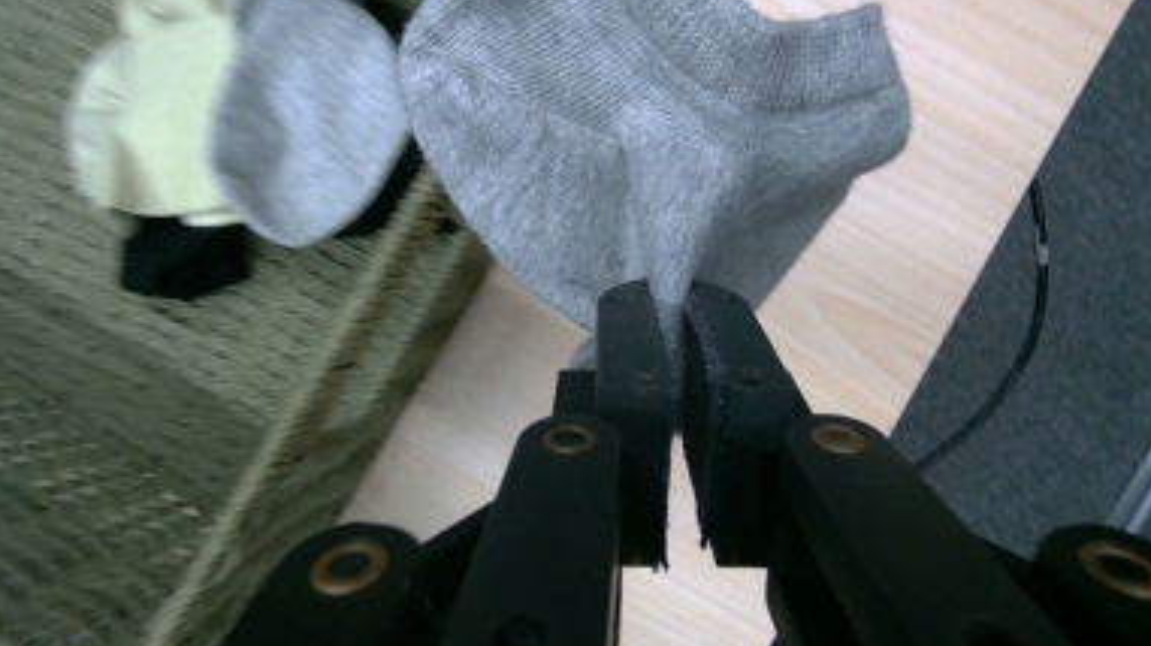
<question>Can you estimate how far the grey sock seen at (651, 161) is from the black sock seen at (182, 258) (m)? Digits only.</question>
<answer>0.225</answer>
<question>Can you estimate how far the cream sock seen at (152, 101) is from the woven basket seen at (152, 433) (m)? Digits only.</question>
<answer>0.147</answer>
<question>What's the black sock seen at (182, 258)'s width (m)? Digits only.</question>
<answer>0.030</answer>
